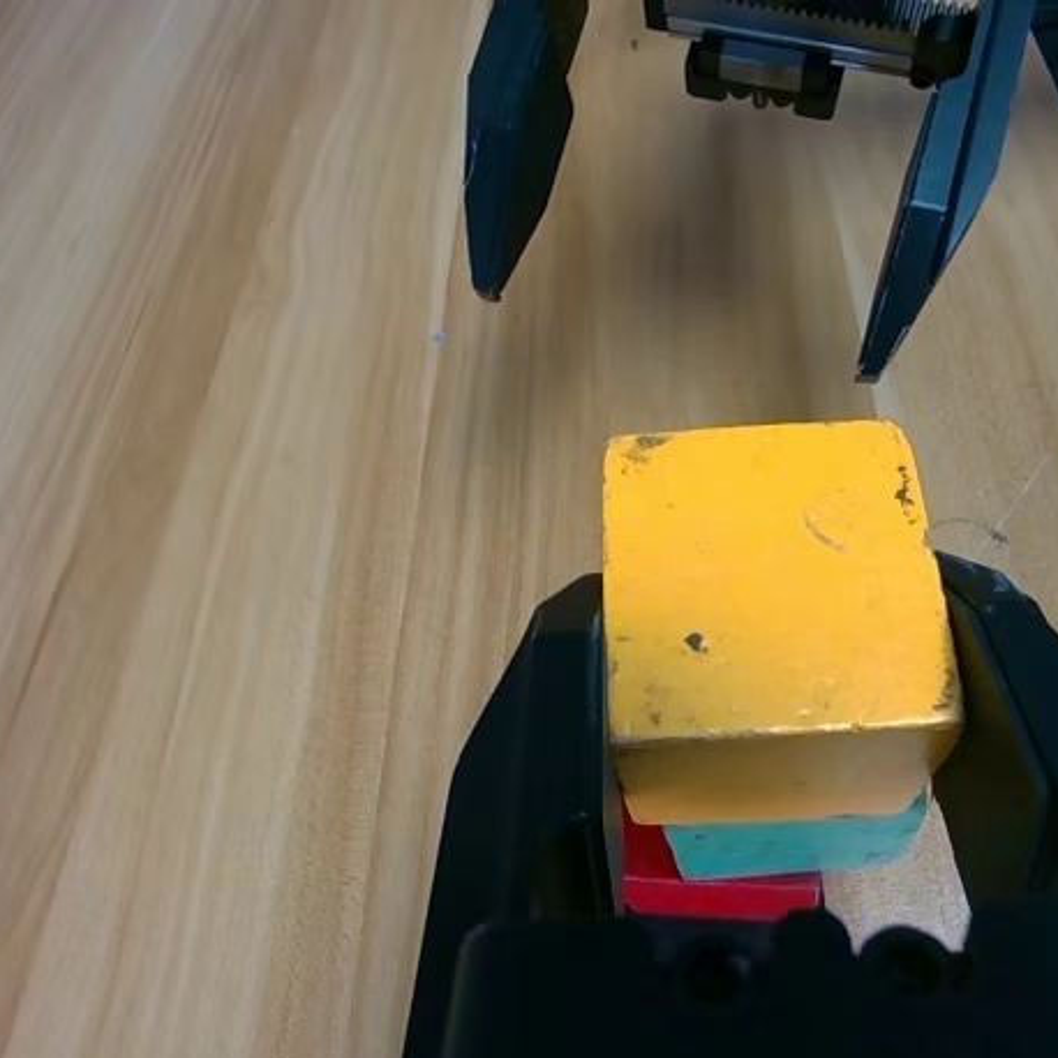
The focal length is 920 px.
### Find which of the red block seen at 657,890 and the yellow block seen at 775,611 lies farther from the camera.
The red block is the farther one.

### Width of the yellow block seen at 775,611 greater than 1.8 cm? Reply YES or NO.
YES

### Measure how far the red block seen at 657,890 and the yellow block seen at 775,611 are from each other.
It comes to 80 mm.

